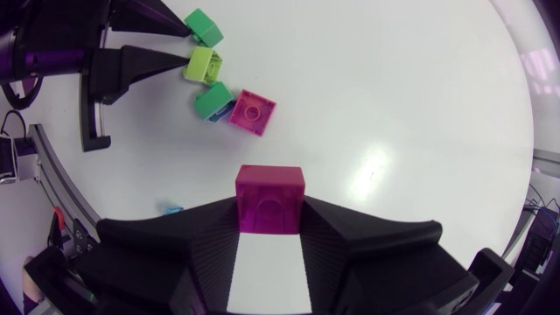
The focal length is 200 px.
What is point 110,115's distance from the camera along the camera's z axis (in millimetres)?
192

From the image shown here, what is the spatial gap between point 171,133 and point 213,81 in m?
0.070

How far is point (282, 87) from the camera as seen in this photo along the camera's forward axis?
18.3cm

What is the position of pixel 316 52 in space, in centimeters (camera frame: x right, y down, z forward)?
(4.4, -9.5, 17.9)

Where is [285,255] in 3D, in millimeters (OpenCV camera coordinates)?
(15, 121, 198)

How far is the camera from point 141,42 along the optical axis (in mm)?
183

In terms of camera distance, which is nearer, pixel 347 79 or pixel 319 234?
pixel 319 234

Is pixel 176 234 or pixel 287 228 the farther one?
pixel 287 228

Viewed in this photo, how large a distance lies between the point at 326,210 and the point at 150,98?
21.1 cm

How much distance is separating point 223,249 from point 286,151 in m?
0.130

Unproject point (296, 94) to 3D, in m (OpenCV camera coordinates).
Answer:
(0.023, -0.050, 0.183)

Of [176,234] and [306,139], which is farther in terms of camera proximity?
[306,139]

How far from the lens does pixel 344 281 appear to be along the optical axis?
40 mm

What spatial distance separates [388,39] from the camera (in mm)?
173

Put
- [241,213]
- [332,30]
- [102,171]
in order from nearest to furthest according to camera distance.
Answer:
[241,213]
[332,30]
[102,171]

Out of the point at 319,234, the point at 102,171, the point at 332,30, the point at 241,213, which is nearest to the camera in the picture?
the point at 319,234

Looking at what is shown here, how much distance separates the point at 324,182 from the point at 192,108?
151 millimetres

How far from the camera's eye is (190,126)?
18.9 centimetres

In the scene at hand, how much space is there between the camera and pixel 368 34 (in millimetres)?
174

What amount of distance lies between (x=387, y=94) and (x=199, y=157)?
0.206m

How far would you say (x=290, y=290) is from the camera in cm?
20.3

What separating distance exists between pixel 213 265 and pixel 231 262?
27 millimetres

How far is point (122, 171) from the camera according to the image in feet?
0.648
